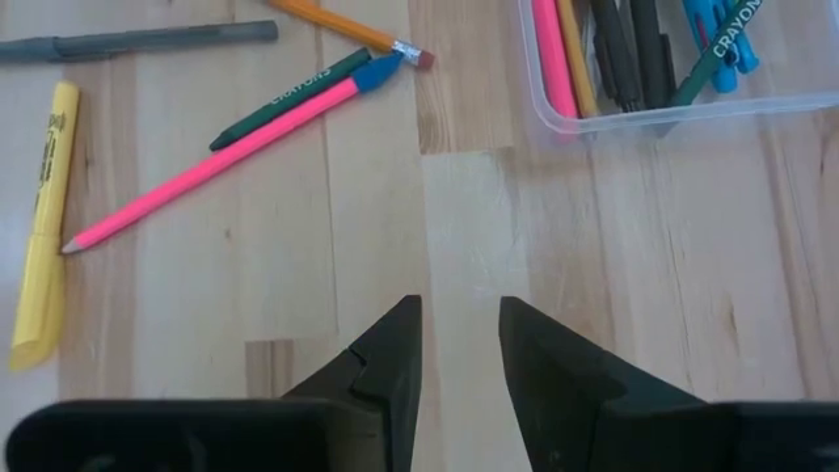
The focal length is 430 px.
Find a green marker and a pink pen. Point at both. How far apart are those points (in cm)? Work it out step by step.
Green marker: at (331, 76), depth ≈ 20.2 cm
Pink pen: at (371, 76), depth ≈ 19.9 cm
Difference across the image ≈ 2.0 cm
Depth difference = 20.2 − 19.9 = 0.3 cm
Distance = √(difference across the image² + depth difference²) = √(2.0² + 0.3²) = 2.0 cm
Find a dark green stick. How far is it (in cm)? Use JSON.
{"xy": [709, 63], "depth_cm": 18.1}
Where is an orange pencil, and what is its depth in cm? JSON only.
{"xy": [376, 41], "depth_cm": 20.5}
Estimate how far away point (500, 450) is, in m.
0.18
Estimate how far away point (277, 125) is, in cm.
19.9
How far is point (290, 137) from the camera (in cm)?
20.5
